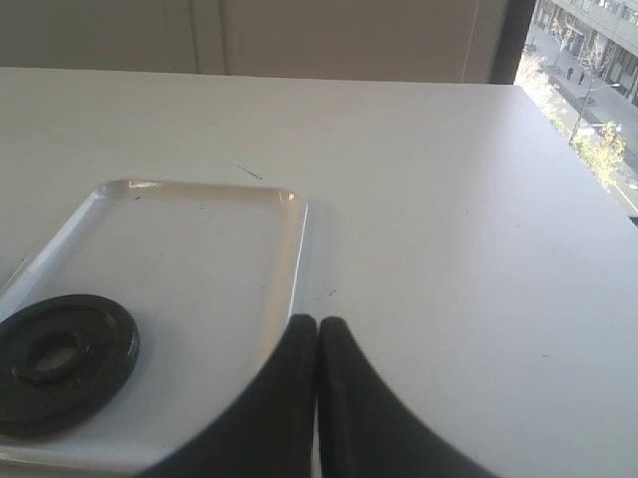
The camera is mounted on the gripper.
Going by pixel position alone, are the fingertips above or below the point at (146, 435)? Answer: above
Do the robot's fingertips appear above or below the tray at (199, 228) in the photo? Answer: below
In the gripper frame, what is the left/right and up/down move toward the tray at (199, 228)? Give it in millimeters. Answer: left: 95, down: 79
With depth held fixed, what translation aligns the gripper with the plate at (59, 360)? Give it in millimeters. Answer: left: 155, down: 114
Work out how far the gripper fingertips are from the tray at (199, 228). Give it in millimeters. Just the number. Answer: 306
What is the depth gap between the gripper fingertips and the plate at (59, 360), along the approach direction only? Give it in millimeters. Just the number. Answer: 152
